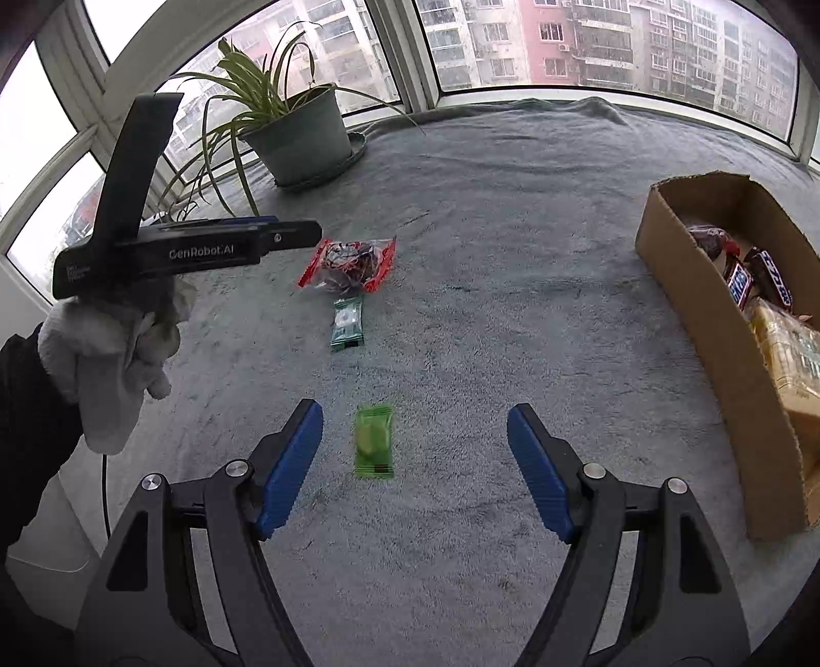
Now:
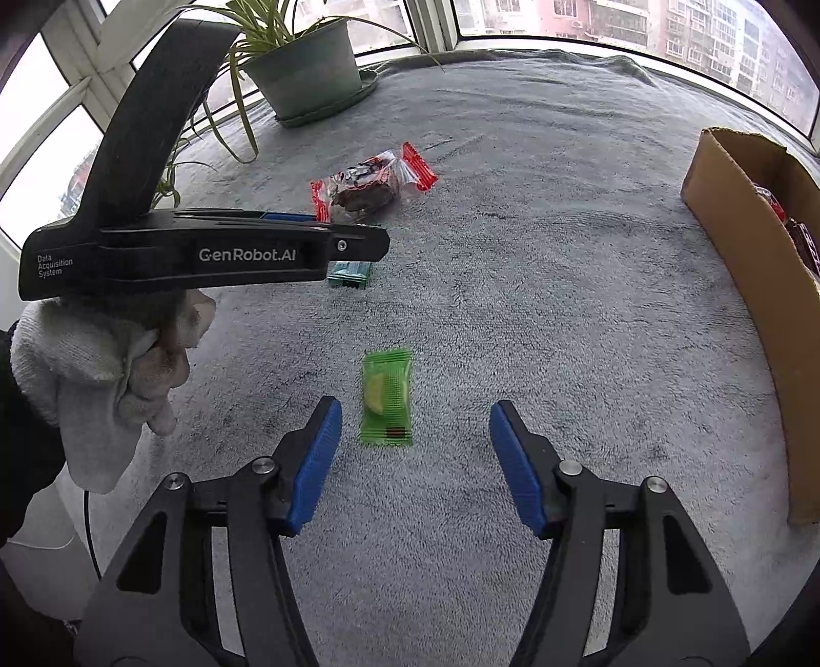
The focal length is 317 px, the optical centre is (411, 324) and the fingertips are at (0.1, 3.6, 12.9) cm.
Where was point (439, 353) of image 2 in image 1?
[413, 408]
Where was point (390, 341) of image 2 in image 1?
[376, 399]
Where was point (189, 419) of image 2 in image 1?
[216, 457]
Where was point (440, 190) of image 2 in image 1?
[416, 266]
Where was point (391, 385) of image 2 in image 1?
[377, 432]
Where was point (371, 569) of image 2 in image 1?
[364, 572]
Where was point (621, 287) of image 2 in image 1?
[566, 345]
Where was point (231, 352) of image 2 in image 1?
[250, 404]
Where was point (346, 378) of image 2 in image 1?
[343, 428]
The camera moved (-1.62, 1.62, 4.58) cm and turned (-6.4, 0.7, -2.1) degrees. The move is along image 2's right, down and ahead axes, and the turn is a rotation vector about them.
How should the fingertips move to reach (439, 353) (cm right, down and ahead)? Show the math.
Same point in image 1: (413, 408)
Lens distortion: small
Without the rotation = (413, 408) rotated by (6.4, -0.7, 2.1) degrees = (407, 371)
Parallax in x = 407 − 439 = -32 px
Pixels from centre = 407 − 411 = -4 px
Depth = (focal length × move right − pixels from centre × move ahead) / parallax = (317 × (-1.62) − (-4) × 4.58) / (-32) = (-513.54 − (-18.32)) / (-32) = -495.22 / (-32) = 15.5 cm
Right of the camera = (x − centre x) × depth / focal length = (439 − 411) × 15.5 / 317 = 1.4 cm
Down from the camera = (y − centre y) × depth / focal length = (353 − 324) × 15.5 / 317 = 1.4 cm
Offset = (right, down, depth) − fingertips = (1.4, 1.4, 15.5) − (0.1, 3.6, 12.9) = (1.3, -2.2, 2.6) cm
Between the fingers? no
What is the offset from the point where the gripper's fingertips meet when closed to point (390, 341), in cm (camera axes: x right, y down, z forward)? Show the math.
Same point in image 1: (376, 399)
Lens distortion: too large to triangulate
Estimated depth ≈ 16.1 cm
Right of the camera = (x − centre x) × depth / focal length = (390 − 411) × 16.1 / 317 = -1.1 cm
Down from the camera = (y − centre y) × depth / focal length = (341 − 324) × 16.1 / 317 = 0.9 cm
Offset = (right, down, depth) − fingertips = (-1.1, 0.9, 16.1) − (0.1, 3.6, 12.9) = (-1.2, -2.7, 3.2) cm
Between the fingers? no
